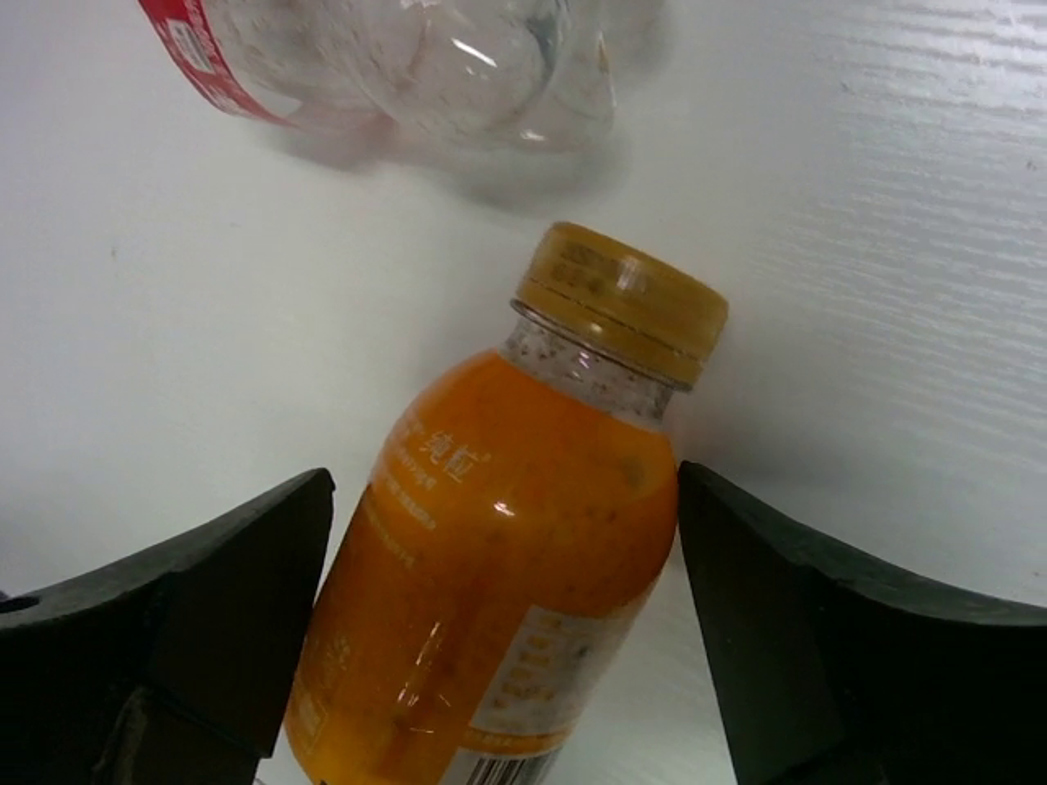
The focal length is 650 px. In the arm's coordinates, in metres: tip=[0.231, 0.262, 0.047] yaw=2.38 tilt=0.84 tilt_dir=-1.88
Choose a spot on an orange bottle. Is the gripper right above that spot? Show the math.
Orange bottle: at (507, 556)
Where the gripper would land: (503, 480)
Gap right in the image ≈ 0.024 m
Gap up in the image ≈ 0.002 m
Image right, in the arm's axes = (cos(yaw), sin(yaw)) = (cos(2.38), sin(2.38)) = (-0.724, 0.690)
Image up, in the arm's axes = (-sin(yaw), cos(yaw)) = (-0.690, -0.724)
Move = gap right × image right + gap up × image up = 0.024 × (-0.724, 0.690) + 0.002 × (-0.690, -0.724) = (-0.019, 0.015) m
New position = tip + move = (0.231, 0.262) + (-0.019, 0.015) = (0.212, 0.277) m
Length of the move = √((-0.019)² + 0.015²) = 0.024 m
Lined up (within 0.02 m)? 0.024 ≥ 0.02, so no
